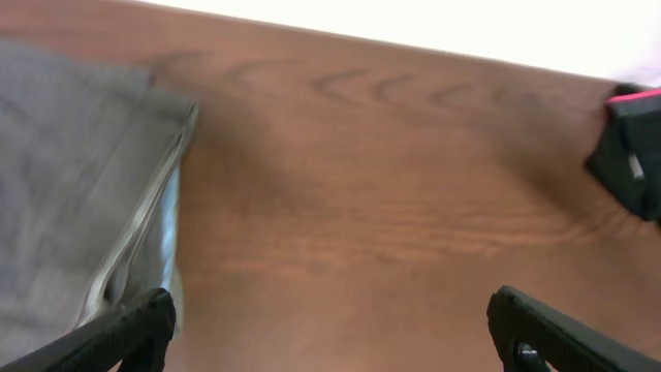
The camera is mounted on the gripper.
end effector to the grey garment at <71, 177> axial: 15.8 cm
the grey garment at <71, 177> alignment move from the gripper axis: left: 19.8 cm / down: 3.2 cm
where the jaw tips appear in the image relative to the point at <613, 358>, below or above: above
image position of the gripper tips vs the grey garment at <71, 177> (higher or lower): lower
